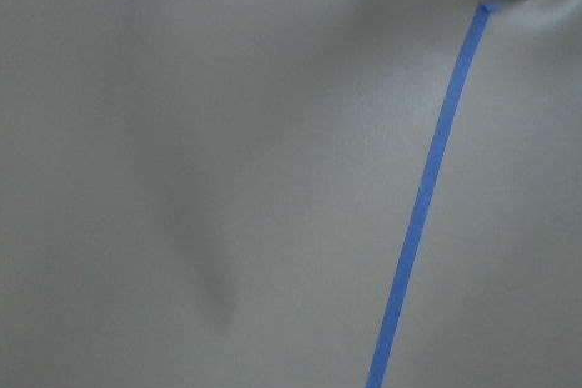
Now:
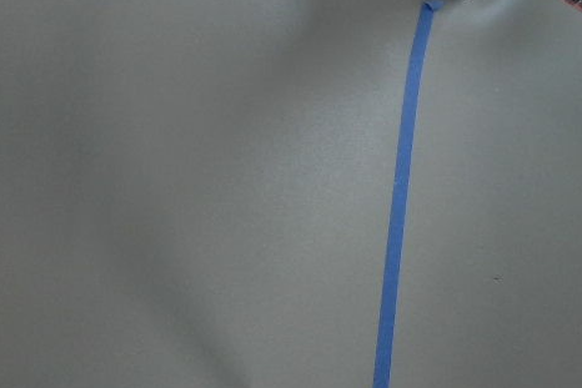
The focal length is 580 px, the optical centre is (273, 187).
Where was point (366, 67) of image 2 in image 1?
[409, 66]
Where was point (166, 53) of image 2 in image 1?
[212, 37]
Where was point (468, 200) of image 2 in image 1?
[494, 209]
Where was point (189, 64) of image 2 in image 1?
[233, 50]
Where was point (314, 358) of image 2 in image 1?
[315, 341]
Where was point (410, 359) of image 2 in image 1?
[408, 354]
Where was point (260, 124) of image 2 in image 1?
[294, 115]
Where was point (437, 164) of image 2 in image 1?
[467, 170]
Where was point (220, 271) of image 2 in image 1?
[238, 251]
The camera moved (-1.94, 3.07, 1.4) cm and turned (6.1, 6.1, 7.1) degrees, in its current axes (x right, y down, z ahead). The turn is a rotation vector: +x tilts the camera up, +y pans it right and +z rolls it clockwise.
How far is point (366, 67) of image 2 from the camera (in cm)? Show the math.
In image 1: (409, 66)
Lens distortion: small
Corrected for the turn = (409, 66) rotated by (-6.1, -6.1, -7.1) degrees = (332, 119)
Disparity in y = 119 − 67 = 52 px
Pixels from centre = 119 − 187 = -68 px
Depth = (focal length × move down − pixels from centre × move ahead) / disparity = (580 × 3.07 − (-68) × 1.4) / 52 = (1780.6 − (-95.2)) / 52 = 1875.8 / 52 = 36.1 cm
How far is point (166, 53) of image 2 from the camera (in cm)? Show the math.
In image 1: (212, 37)
Lens distortion: small
Corrected for the turn = (212, 37) rotated by (-6.1, -6.1, -7.1) degrees = (136, 112)
Disparity in y = 112 − 53 = 59 px
Pixels from centre = 112 − 187 = -75 px
Depth = (focal length × move down − pixels from centre × move ahead) / disparity = (580 × 3.07 − (-75) × 1.4) / 59 = (1780.6 − (-105)) / 59 = 1885.6 / 59 = 32.0 cm
